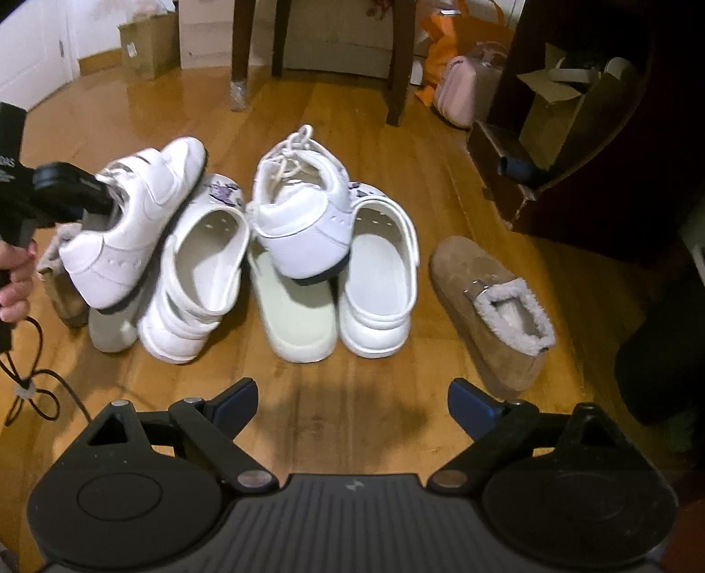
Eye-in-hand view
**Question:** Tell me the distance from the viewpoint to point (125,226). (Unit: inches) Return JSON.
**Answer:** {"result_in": 9.5}

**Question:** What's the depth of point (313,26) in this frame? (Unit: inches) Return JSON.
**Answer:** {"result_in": 35.0}

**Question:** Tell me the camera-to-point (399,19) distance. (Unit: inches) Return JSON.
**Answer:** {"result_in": 23.2}

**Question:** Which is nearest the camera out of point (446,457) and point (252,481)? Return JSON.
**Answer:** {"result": "point (252,481)"}

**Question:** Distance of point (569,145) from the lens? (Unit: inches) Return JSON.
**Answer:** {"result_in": 20.9}

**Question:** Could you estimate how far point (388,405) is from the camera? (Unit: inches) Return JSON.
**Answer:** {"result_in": 13.9}

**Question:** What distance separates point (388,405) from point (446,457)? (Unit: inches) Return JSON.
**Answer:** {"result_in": 3.5}

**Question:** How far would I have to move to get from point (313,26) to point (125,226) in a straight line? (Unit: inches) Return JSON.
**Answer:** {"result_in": 41.8}

